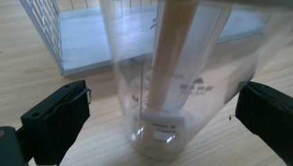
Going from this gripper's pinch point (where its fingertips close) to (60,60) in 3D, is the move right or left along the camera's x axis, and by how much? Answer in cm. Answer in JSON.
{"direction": "left", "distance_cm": 12.3}

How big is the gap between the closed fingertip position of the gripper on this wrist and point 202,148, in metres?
0.089

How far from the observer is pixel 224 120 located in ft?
0.577

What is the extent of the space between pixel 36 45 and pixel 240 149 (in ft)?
1.015

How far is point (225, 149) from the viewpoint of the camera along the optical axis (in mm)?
157

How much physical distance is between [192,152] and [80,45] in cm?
20.9

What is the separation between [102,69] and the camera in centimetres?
21.3

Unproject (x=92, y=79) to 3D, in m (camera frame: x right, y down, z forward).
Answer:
(-0.073, -0.005, 0.202)

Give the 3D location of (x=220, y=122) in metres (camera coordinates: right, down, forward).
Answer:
(0.087, 0.046, 0.174)

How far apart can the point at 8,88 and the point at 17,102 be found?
27 millimetres

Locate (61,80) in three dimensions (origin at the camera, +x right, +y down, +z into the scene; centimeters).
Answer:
(-11.3, -0.3, 19.7)

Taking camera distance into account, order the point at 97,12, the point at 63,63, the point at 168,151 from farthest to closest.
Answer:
the point at 97,12 → the point at 63,63 → the point at 168,151

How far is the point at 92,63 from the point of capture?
207 millimetres

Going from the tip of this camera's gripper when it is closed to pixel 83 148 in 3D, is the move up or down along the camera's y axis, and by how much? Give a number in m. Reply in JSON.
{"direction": "down", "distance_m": 0.059}

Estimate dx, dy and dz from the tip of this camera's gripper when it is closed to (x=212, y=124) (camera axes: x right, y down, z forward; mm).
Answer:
(66, 41, 59)

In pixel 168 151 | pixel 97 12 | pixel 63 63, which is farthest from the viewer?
pixel 97 12

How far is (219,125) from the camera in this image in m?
0.172

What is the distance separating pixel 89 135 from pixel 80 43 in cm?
14.2

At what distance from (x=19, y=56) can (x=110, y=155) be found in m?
0.200

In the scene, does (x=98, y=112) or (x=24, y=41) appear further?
(x=24, y=41)

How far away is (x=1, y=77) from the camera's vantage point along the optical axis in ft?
0.641

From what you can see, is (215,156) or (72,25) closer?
(215,156)

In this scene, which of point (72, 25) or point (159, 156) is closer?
point (159, 156)

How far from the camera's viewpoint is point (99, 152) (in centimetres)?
15.0

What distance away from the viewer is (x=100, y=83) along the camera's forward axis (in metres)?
0.199

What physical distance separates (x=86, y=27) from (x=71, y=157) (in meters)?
0.200

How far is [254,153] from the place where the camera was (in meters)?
0.156
